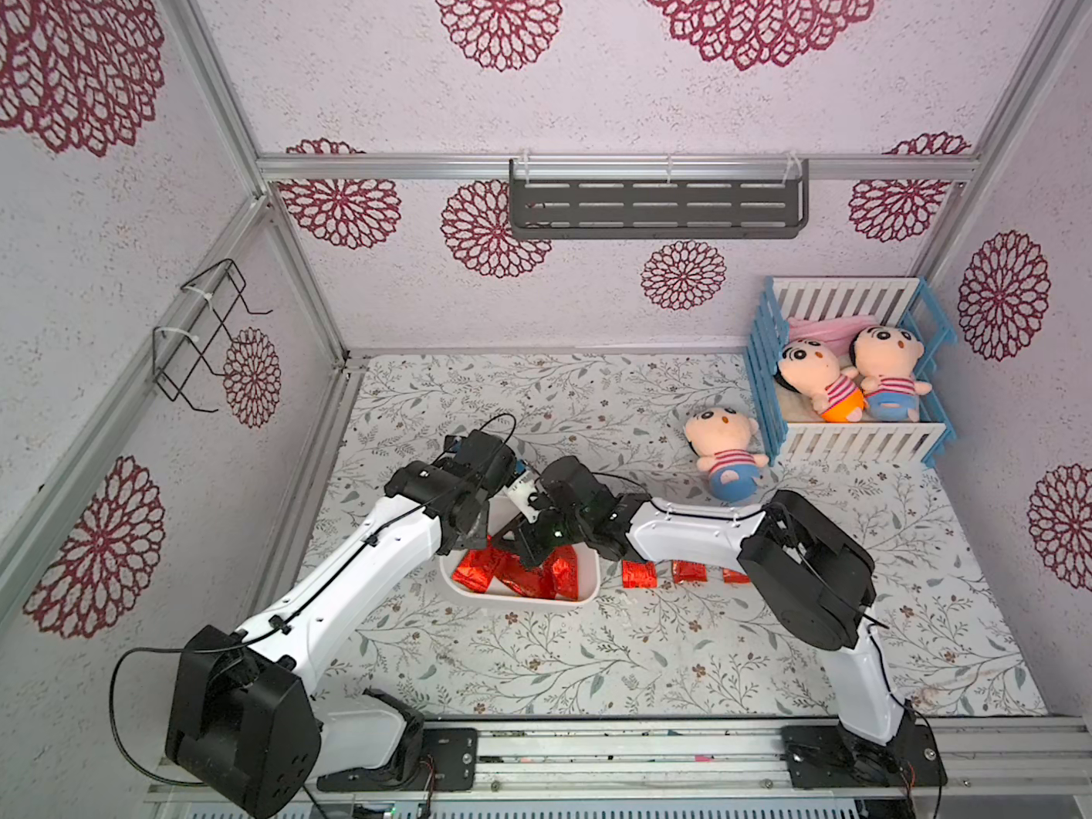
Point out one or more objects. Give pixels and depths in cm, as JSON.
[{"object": "plush doll orange pants", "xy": [811, 367], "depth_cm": 103.5}, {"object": "blue white toy crib", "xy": [840, 370], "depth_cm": 104.6}, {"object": "plush doll blue pants crib", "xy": [889, 357], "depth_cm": 101.7}, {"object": "pink blanket", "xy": [840, 333], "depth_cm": 112.2}]
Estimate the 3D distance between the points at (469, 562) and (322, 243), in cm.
66.3
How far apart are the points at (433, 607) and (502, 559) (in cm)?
14.1
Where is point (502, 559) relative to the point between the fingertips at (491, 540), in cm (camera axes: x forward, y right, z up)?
-1.4, 1.9, -2.4
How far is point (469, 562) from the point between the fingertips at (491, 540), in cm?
4.8
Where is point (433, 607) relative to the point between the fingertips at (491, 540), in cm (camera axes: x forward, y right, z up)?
1.3, -9.2, -10.7
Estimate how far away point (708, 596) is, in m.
0.904
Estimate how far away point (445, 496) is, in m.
0.562
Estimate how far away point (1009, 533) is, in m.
0.917
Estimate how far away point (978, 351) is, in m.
0.994
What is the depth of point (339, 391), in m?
1.210
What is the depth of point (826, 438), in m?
1.007
